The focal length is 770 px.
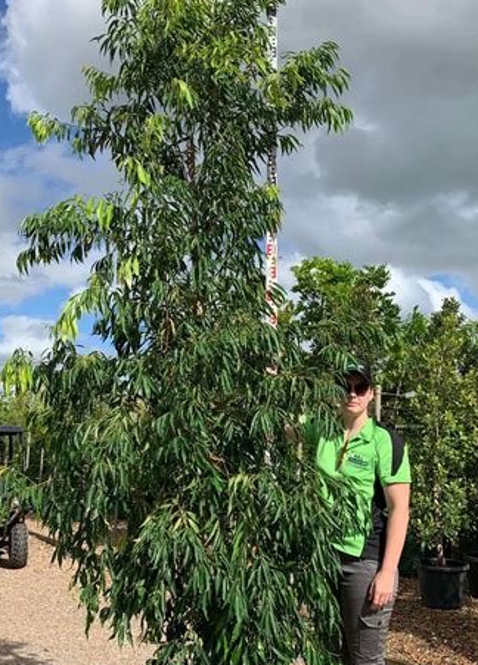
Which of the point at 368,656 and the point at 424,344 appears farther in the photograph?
the point at 424,344

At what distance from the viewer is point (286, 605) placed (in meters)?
2.68

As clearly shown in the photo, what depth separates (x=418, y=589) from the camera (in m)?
8.12

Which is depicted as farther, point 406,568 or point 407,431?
point 406,568

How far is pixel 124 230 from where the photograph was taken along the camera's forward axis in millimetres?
2951

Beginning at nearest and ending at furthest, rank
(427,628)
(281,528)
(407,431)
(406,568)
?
(281,528), (427,628), (407,431), (406,568)

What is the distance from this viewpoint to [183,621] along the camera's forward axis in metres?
2.82

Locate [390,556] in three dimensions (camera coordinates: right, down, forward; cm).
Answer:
(58, 86, 291)

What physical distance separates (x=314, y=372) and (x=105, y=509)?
0.91 metres

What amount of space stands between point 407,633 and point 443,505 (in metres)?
1.39

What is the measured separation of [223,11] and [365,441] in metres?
1.88

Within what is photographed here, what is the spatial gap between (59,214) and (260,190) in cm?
83

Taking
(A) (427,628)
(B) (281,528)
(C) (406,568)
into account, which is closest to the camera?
(B) (281,528)

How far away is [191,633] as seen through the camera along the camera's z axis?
9.23ft

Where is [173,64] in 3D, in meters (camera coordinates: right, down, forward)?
(-0.27, -1.08, 3.17)

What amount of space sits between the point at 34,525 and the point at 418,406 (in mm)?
9558

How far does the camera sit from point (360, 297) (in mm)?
9611

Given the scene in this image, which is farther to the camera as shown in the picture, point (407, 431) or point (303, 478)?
point (407, 431)

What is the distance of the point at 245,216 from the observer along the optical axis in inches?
123

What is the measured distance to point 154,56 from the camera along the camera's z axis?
3.18m

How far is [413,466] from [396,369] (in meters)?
1.10

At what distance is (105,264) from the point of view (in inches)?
114

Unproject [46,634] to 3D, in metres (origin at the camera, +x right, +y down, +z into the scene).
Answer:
(-1.66, 2.61, 6.52)
